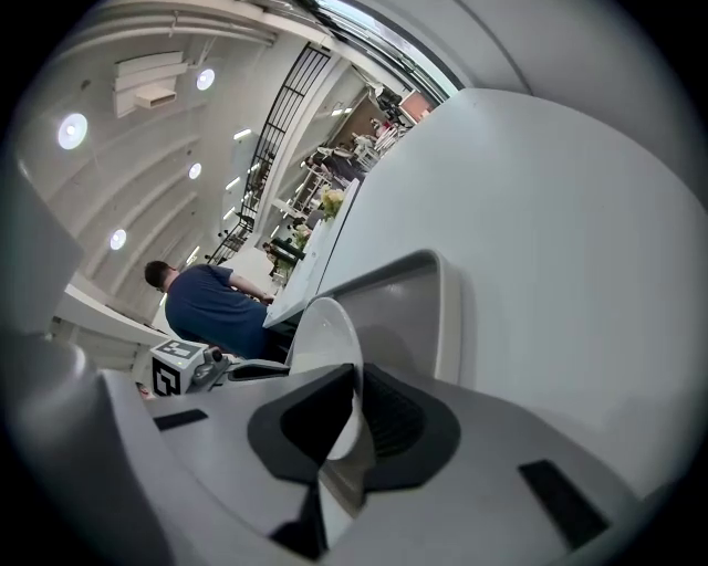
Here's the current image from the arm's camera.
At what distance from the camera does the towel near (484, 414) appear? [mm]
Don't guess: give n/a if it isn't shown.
n/a
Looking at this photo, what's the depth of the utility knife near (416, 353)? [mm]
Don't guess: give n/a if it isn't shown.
n/a
